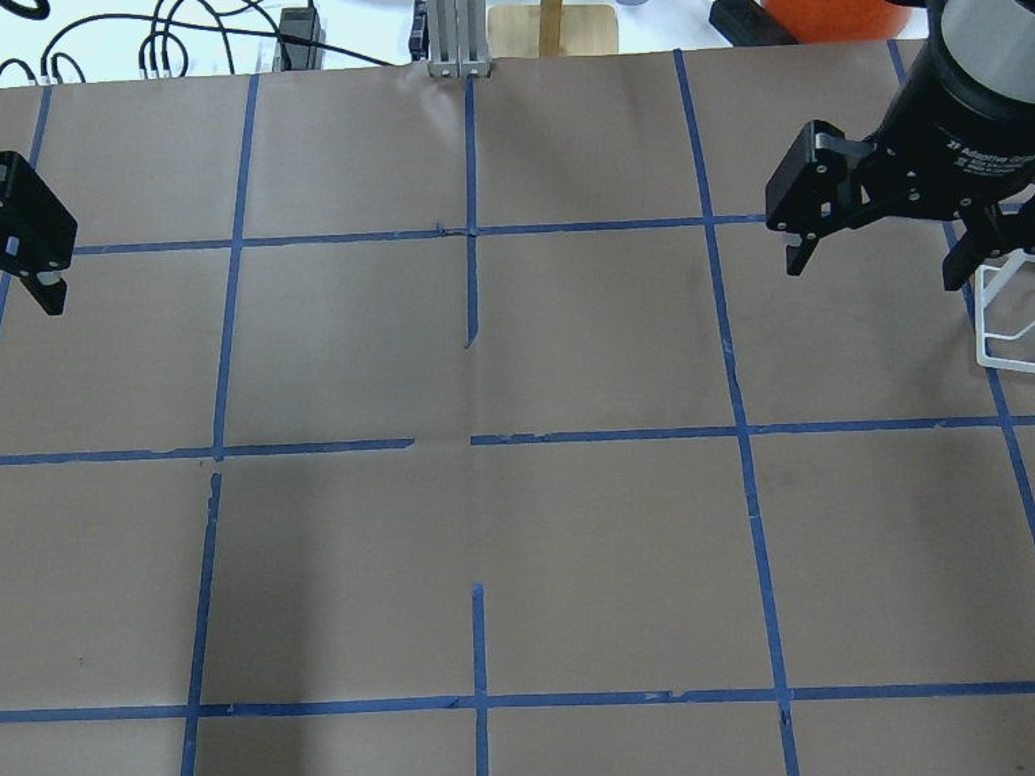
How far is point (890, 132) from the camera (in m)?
0.456
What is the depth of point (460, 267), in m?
0.965
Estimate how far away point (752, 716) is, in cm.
77.0
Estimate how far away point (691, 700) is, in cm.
77.7
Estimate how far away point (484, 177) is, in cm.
100.8
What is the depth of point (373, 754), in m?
0.772
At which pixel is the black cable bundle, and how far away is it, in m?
(291, 25), 1.209 m
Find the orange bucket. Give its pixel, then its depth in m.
(813, 4), 1.102 m
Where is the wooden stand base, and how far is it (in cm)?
(555, 27), 114.4 cm
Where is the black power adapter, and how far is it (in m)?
(744, 22), 1.154 m
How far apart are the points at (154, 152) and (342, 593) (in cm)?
55.5
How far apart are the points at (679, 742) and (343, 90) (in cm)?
78.3
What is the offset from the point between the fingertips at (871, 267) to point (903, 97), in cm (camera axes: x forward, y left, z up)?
-12.5, 4.0, 5.4
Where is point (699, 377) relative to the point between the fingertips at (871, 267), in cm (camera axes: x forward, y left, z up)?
33.4, 1.6, -3.8
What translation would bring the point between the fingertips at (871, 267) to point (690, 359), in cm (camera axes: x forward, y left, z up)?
34.2, 2.3, -2.0
